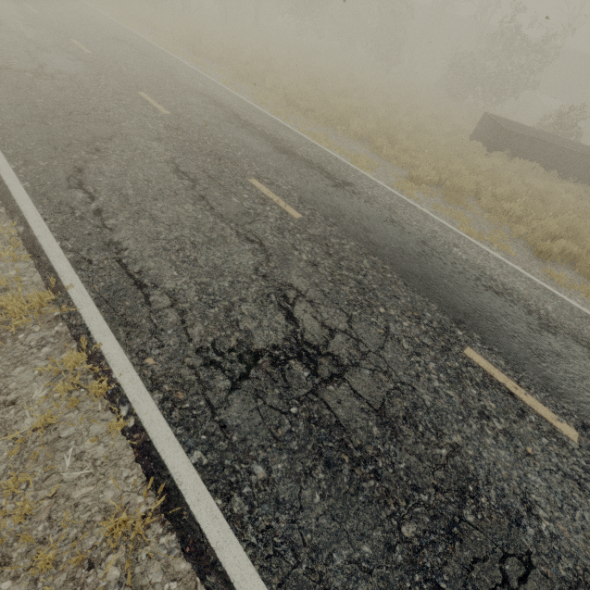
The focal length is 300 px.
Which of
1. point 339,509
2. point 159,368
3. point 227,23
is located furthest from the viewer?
point 227,23

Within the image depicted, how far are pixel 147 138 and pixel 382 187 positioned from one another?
18.5 feet

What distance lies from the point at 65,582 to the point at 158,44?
17.8 meters

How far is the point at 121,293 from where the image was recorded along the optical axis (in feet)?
11.8

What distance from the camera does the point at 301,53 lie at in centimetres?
1931

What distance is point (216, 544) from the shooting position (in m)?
2.26

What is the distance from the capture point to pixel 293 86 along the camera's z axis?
12.6 meters

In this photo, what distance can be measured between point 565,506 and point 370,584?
2.24 meters

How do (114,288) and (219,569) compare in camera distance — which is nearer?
(219,569)

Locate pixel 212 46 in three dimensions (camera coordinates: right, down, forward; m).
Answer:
(-3.98, -11.96, 14.30)

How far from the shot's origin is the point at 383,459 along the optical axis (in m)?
2.90

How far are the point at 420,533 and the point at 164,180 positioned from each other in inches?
241

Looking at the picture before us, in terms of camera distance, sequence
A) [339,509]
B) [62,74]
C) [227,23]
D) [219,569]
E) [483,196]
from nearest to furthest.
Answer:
[219,569], [339,509], [62,74], [483,196], [227,23]

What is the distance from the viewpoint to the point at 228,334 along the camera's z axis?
138 inches

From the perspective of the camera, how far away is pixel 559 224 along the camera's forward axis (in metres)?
8.51

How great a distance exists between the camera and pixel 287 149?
7866mm

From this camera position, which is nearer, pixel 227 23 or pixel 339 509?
pixel 339 509

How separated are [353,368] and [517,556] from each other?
2.10 m

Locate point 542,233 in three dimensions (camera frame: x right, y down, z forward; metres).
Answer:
(6.48, -1.60, 7.79)

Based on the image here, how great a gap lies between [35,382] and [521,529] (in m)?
4.78

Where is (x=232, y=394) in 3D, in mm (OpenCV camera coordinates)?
(-647, 1017, 3036)

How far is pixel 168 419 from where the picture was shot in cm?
277

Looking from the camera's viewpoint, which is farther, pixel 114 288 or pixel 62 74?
pixel 62 74
